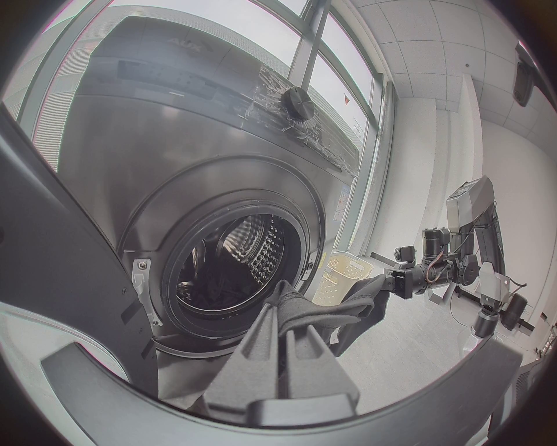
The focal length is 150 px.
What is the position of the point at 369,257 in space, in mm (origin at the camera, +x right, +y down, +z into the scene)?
(1441, 544, 2111)

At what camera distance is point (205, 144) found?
0.15m

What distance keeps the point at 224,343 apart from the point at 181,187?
35.8 cm

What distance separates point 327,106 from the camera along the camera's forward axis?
1.08m

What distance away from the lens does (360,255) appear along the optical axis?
208.2cm

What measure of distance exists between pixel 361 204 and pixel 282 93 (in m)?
2.09

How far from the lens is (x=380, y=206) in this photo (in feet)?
6.60

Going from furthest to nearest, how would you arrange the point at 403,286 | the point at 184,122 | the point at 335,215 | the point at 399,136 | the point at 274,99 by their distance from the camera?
the point at 399,136, the point at 335,215, the point at 403,286, the point at 274,99, the point at 184,122

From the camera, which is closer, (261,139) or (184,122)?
(184,122)

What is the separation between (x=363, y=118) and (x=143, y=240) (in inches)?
92.84

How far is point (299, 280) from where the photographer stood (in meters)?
0.40

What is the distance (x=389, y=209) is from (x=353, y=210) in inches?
25.52

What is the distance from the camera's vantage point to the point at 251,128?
0.577 feet

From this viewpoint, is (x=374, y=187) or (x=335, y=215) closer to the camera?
(x=335, y=215)

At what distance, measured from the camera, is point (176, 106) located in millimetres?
115

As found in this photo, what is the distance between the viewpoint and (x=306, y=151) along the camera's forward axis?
25.0cm

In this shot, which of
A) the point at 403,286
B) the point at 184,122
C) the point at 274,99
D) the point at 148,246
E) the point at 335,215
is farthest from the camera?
the point at 335,215

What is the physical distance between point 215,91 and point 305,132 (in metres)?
0.15

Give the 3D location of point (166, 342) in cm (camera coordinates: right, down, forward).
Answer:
(-20.5, 22.0, 19.0)

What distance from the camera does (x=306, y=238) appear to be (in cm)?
35.4

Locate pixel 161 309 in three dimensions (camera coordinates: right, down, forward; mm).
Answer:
(-178, 131, 174)

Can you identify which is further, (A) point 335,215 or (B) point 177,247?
(A) point 335,215

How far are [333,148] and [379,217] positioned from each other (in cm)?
225.4
